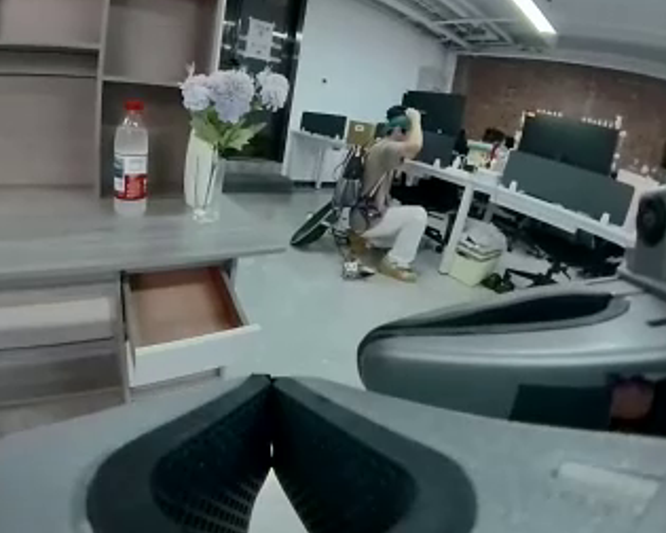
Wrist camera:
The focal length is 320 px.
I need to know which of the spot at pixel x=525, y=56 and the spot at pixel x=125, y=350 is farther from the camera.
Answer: Ranking the spot at pixel x=525, y=56 and the spot at pixel x=125, y=350 by depth, the farther comes out as the spot at pixel x=525, y=56.
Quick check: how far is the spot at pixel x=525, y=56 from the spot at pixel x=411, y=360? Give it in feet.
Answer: Straight-line distance, the spot at pixel x=525, y=56 to the spot at pixel x=411, y=360: 20.9 feet.
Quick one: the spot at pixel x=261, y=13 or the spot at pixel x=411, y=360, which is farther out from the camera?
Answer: When the spot at pixel x=411, y=360 and the spot at pixel x=261, y=13 are compared by camera distance, the farther is the spot at pixel x=261, y=13.
